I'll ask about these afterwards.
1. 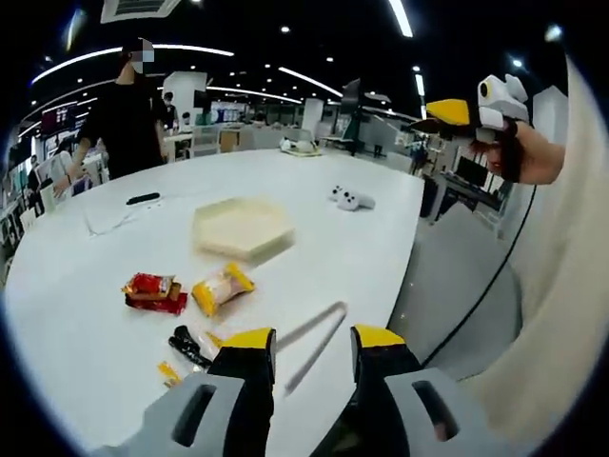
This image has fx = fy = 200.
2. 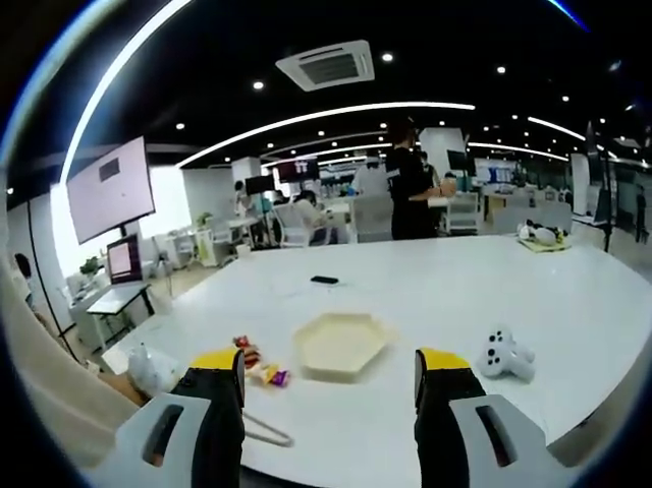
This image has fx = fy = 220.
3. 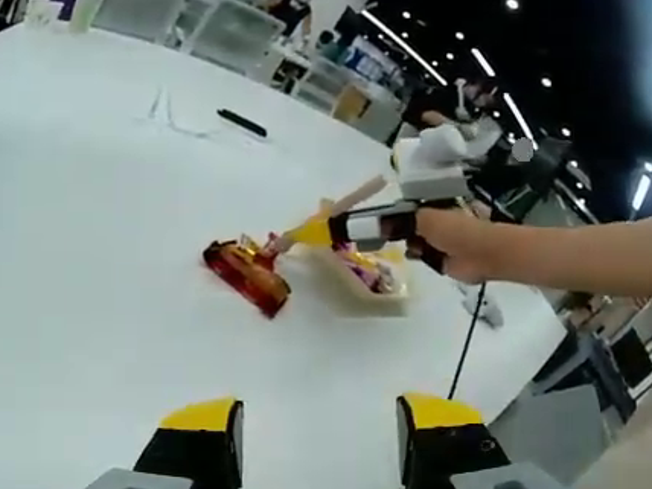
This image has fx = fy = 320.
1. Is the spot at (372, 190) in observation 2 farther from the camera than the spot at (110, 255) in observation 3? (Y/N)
Y
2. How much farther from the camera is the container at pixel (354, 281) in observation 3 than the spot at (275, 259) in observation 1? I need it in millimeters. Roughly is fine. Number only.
64
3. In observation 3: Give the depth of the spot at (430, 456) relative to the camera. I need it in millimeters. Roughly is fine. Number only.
67
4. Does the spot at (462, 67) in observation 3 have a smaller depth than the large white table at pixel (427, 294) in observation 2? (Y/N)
N
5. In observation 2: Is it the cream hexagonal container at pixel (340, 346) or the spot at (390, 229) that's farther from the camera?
spot at (390, 229)
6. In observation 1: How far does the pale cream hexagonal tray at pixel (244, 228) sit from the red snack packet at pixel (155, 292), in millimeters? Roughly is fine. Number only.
237
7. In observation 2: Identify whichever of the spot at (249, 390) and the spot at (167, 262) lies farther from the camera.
spot at (167, 262)
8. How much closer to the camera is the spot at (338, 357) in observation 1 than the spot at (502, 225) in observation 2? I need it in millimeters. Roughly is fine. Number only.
867
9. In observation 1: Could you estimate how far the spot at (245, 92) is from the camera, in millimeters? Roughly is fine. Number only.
4800
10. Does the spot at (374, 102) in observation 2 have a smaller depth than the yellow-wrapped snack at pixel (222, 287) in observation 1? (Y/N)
N
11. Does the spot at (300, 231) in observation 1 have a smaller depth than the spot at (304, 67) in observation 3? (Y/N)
Y
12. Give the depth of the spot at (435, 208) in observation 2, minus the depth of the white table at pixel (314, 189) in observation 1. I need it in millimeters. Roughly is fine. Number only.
2260
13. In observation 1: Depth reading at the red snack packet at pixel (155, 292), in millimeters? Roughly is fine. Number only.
188
